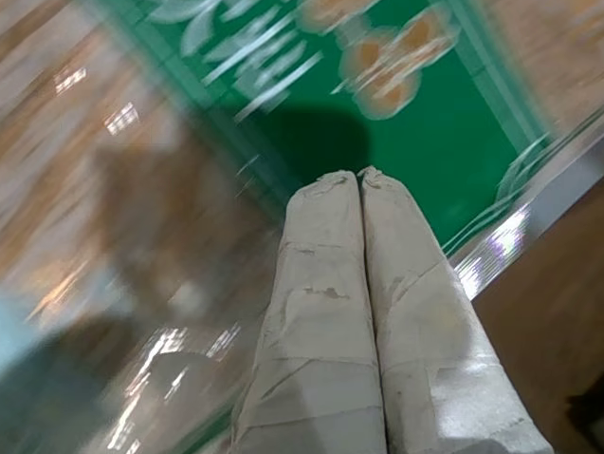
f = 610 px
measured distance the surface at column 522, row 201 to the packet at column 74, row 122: 11.2 cm.
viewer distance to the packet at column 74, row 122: 13.3 cm.
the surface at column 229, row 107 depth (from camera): 13.9 cm.
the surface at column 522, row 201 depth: 16.1 cm.
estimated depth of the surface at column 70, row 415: 15.1 cm.
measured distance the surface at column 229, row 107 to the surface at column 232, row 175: 1.6 cm.
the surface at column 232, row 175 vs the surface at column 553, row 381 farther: The surface at column 553, row 381.
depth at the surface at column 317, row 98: 14.1 cm.
